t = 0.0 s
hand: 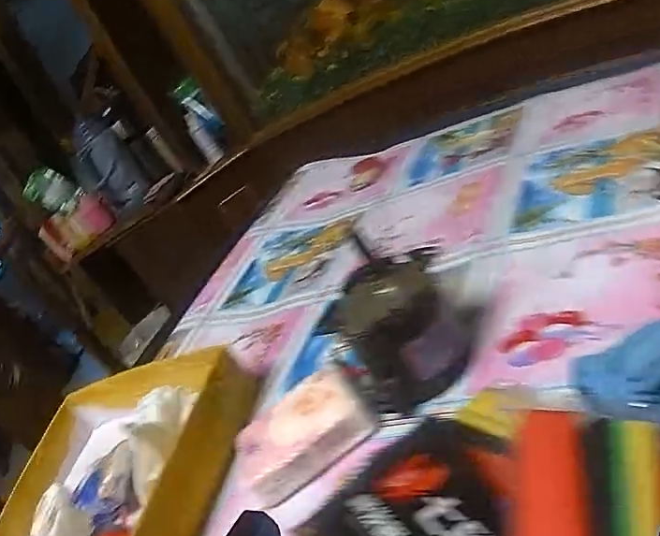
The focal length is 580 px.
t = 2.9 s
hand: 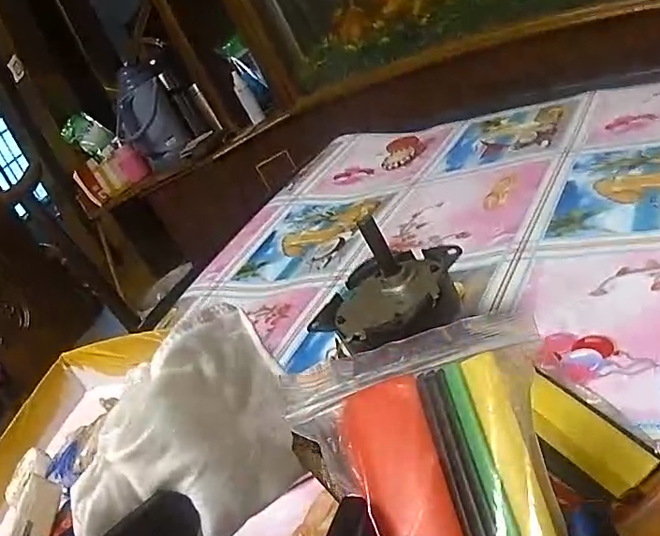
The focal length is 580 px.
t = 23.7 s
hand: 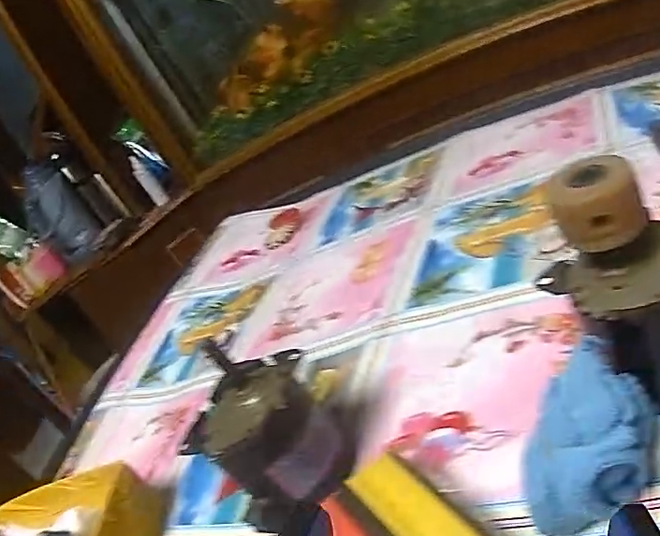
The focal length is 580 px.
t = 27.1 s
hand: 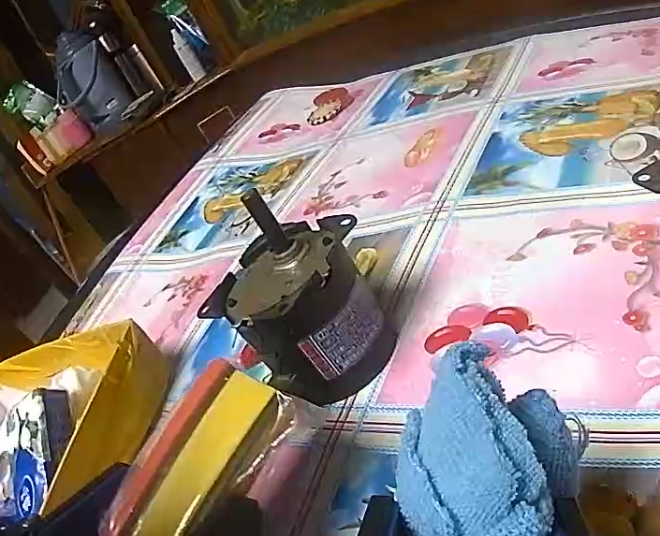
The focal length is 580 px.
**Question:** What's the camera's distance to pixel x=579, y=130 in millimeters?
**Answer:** Approx. 333 millimeters.

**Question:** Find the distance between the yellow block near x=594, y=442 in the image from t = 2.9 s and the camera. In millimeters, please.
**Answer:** Approx. 179 millimeters.

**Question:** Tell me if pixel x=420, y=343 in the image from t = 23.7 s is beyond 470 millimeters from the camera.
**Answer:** No.

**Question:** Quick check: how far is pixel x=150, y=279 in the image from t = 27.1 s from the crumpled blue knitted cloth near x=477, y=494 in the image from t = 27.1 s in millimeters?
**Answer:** Approx. 424 millimeters.

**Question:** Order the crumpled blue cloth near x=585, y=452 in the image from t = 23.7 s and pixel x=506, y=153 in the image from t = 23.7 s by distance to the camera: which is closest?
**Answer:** The crumpled blue cloth near x=585, y=452 in the image from t = 23.7 s.

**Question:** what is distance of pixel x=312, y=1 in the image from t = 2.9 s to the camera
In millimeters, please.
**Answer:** Approx. 1476 millimeters.

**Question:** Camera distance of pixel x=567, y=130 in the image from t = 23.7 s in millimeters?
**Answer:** Approx. 451 millimeters.

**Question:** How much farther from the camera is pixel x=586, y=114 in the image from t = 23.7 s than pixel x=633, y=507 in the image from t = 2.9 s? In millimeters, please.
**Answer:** 300 millimeters.

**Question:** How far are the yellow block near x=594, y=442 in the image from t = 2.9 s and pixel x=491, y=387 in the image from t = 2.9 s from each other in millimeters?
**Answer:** Approx. 89 millimeters.

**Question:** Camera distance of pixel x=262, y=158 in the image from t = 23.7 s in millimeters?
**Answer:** Approx. 1477 millimeters.

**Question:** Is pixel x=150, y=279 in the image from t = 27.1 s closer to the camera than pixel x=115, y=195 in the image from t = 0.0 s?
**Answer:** Yes.

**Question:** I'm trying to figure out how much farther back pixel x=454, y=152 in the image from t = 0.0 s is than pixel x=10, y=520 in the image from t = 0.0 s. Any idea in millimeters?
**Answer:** Approx. 170 millimeters.

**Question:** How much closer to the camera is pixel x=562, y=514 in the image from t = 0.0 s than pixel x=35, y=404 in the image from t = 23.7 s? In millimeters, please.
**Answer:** 3369 millimeters.

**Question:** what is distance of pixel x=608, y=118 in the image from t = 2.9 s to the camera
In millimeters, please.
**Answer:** Approx. 467 millimeters.

